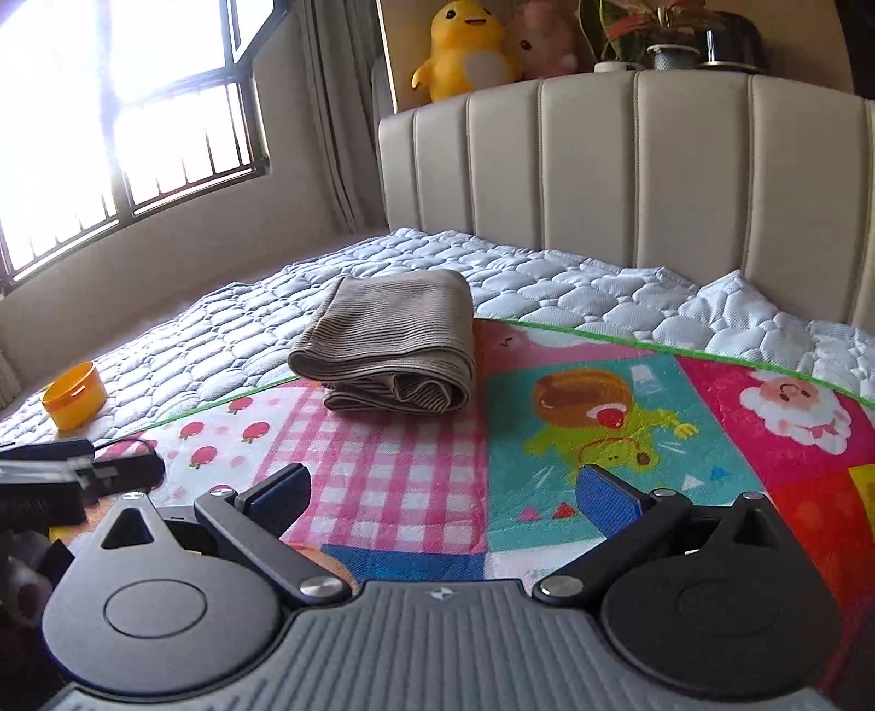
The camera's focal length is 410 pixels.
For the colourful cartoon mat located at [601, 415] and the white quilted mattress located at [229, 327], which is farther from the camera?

The white quilted mattress is the more distant one.

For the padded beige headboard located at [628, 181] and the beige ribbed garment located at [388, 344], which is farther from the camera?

The padded beige headboard is the more distant one.

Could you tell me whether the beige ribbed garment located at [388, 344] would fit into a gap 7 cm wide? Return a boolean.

false

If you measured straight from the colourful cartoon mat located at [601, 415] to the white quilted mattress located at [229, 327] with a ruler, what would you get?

Best guess: 59.7 cm.

